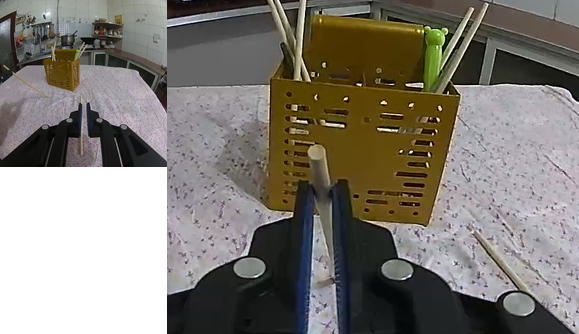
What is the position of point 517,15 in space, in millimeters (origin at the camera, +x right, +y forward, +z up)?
(624, 1480, 601)

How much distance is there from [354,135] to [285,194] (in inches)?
3.39

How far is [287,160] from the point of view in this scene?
32.7 cm

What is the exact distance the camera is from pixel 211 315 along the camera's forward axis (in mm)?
67

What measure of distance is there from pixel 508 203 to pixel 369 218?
0.154 metres

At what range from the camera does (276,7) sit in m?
0.345

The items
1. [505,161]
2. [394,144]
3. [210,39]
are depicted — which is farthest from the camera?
[210,39]

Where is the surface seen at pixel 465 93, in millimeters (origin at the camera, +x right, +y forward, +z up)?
(162, 660, 122)

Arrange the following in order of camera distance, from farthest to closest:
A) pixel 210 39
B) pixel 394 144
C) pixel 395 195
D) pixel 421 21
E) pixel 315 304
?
pixel 421 21 → pixel 210 39 → pixel 395 195 → pixel 394 144 → pixel 315 304

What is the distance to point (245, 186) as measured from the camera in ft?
1.213

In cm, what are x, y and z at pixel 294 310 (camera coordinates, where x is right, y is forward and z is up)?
(-1.5, 7.6, -3.0)

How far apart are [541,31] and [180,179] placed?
1.305 meters

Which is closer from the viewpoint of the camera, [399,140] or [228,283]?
[228,283]

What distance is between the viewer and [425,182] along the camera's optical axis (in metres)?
0.345

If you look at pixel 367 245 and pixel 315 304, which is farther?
pixel 315 304

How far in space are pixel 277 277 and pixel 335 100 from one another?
0.230m

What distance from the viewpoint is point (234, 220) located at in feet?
1.076

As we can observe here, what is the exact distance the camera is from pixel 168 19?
0.872 m

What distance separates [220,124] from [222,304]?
427 mm

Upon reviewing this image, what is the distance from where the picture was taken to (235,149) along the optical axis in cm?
41.9

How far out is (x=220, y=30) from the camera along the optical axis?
107.8 cm

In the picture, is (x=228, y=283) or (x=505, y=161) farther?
(x=505, y=161)

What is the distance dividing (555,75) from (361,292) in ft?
4.155
